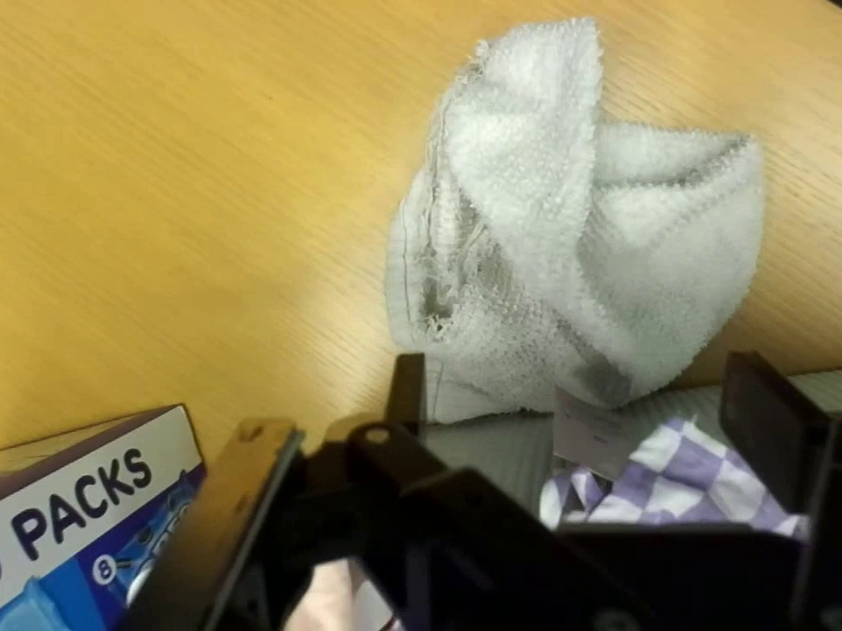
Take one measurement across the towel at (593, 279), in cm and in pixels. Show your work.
Real size ≈ 17.4 cm
Endpoints: (425, 156), (697, 356)
Size in pixels = √((697 - 425)² + (356 - 156)²) = 338 px
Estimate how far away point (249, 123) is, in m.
0.377
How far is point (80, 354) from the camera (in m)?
0.424
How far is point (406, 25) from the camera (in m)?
0.354
